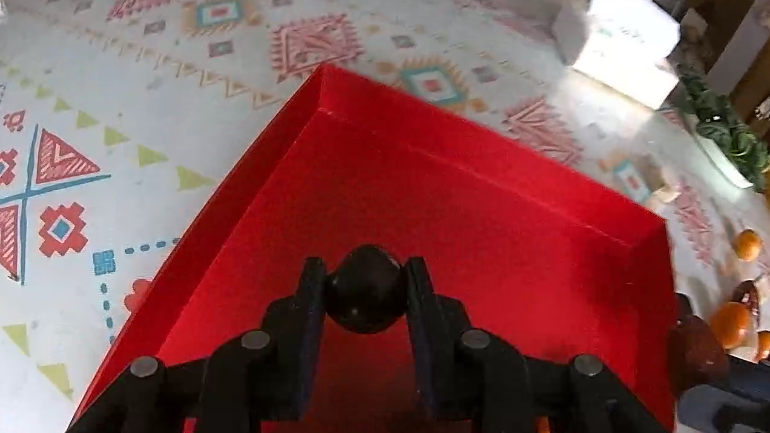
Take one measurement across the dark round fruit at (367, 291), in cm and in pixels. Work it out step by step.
Physical size ≈ 2.6 cm
Edges: (336, 323), (398, 261)
Size in pixels = sqrt((398 - 336)^2 + (323 - 261)^2) = 88 px
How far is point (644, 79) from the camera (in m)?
0.303
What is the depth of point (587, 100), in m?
0.296
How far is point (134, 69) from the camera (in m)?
0.209
